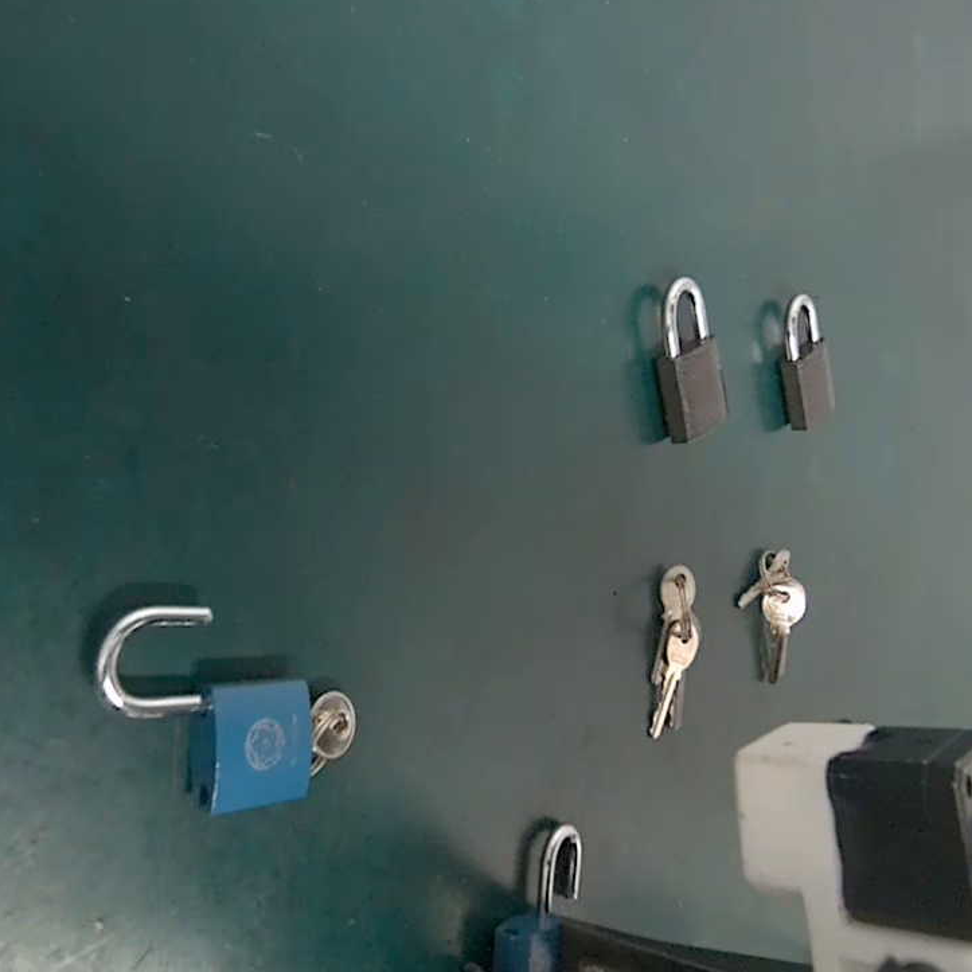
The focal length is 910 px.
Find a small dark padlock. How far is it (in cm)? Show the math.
Location: (801, 370)
Endpoints: (795, 298), (812, 427)
Apparent span = sqrt((812 - 795)^2 + (427 - 298)^2) = 130 px
Physical span: about 5.3 cm
Depth = focal length * physical span / apparent span = 910 * 5.3 / 130 = 37.1 cm
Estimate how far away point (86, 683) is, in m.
0.17
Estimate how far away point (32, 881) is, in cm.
16.8
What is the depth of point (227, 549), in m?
0.20
